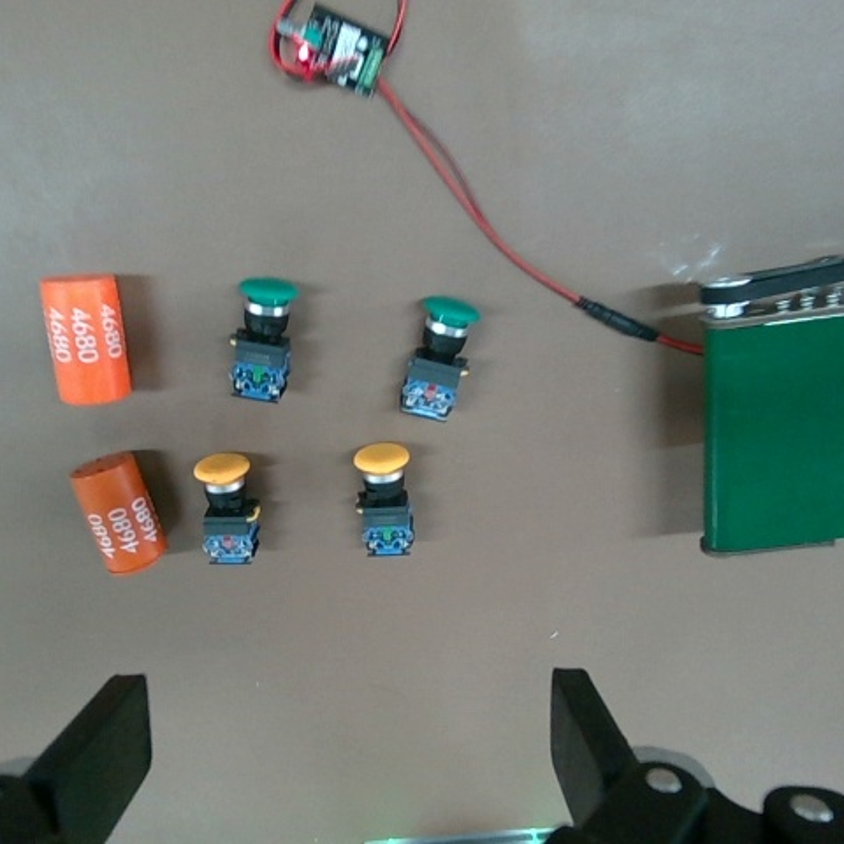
> Which way would you flick the orange cylinder at (x=81, y=303), left or right from the camera's view, to shrink its gap to the green-capped button at (x=264, y=291)?
Right
> If I poke the right side of the orange cylinder at (x=81, y=303), as seen in the image, does it move closer to the green-capped button at (x=264, y=291)?
No
> If someone slid the yellow-capped button at (x=225, y=466) farther out on the gripper's same side, would it move left or right as seen by the camera?
Left
> Where would you grab the yellow-capped button at (x=225, y=466), its left or right side, to pull it in toward the middle of the image?
Right
